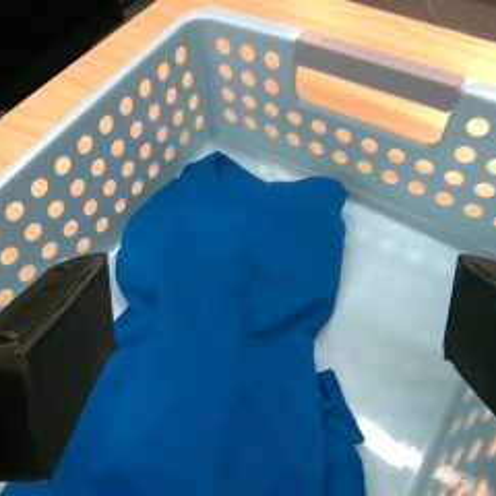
**Find the distance between the cloth at pixel column 222, row 311 and the cut-out handle at pixel column 379, row 71. (Unit: m) Digits only.**
0.129

**how far away is the cut-out handle from the camera in this shot
(Unit: m) Digits only.**
0.203

**Report the depth value at the basket. (Unit: m) Digits only.**
0.233

**What's the camera's distance to the cloth, in m? Digits only.**
0.194

